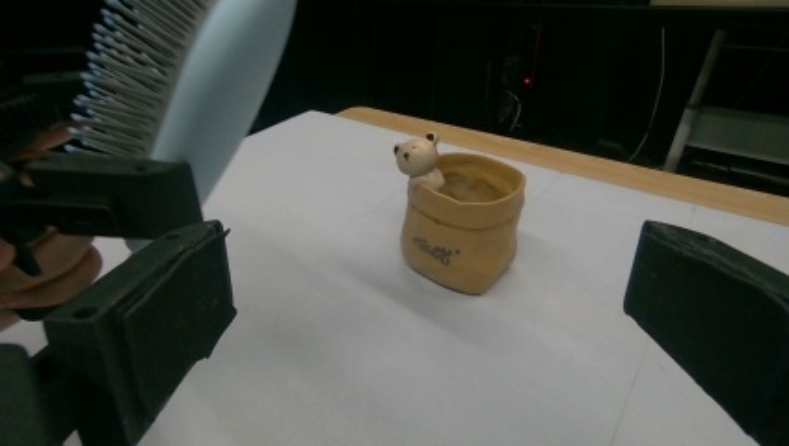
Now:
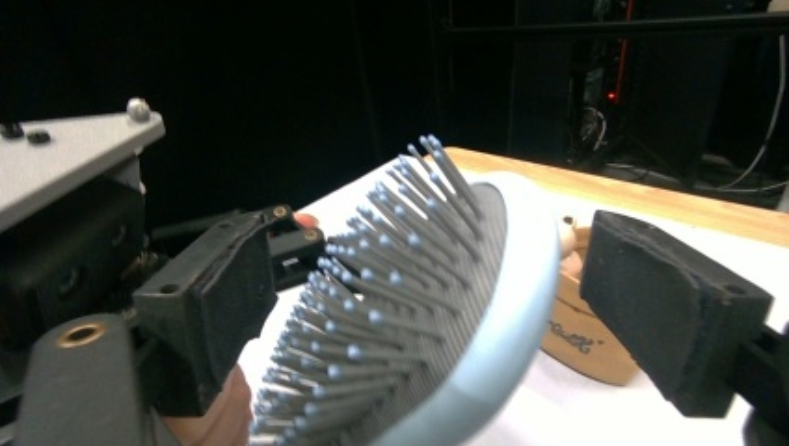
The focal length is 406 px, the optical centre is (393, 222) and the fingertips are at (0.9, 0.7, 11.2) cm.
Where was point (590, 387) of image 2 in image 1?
[450, 298]
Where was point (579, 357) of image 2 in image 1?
[441, 270]
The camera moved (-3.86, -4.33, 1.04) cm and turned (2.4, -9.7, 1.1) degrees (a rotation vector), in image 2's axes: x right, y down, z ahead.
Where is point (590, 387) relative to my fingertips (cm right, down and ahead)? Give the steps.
In image 1: (450, 298)
Lens distortion: small
Without the rotation = (450, 298) rotated by (-2.4, 9.7, -1.1) degrees = (525, 317)
Disparity in y = 317 - 387 = -70 px
Pixels from centre = 317 - 222 = 95 px
Depth = (focal length * move down - pixels from centre * move ahead) / disparity = (406 * (-4.33) - 95 * 1.04) / (-70) = (-1757.98 - 98.8) / (-70) = -1856.78 / (-70) = 26.5 cm
Right of the camera = (x - centre x) * depth / focal length = (590 - 393) * 26.5 / 406 = 12.9 cm
Down from the camera = (y - centre y) * depth / focal length = (387 - 222) * 26.5 / 406 = 10.8 cm
Offset = (right, down, depth) - fingertips = (12.9, 10.8, 26.5) - (0.9, 0.7, 11.2) = (12.0, 10.1, 15.3) cm
If I closed now, would that point be between the fingertips? no
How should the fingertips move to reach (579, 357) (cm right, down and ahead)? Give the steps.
In image 1: (441, 270)
Lens distortion: small
Without the rotation = (441, 270) rotated by (-2.4, 9.7, -1.1) degrees = (514, 288)
Disparity in y = 288 - 357 = -69 px
Pixels from centre = 288 - 222 = 66 px
Depth = (focal length * move down - pixels from centre * move ahead) / disparity = (406 * (-4.33) - 66 * 1.04) / (-69) = (-1757.98 - 68.64) / (-69) = -1826.62 / (-69) = 26.5 cm
Right of the camera = (x - centre x) * depth / focal length = (579 - 393) * 26.5 / 406 = 12.1 cm
Down from the camera = (y - centre y) * depth / focal length = (357 - 222) * 26.5 / 406 = 8.8 cm
Offset = (right, down, depth) - fingertips = (12.1, 8.8, 26.5) - (0.9, 0.7, 11.2) = (11.2, 8.1, 15.3) cm
If I closed now, would that point be between the fingertips? no
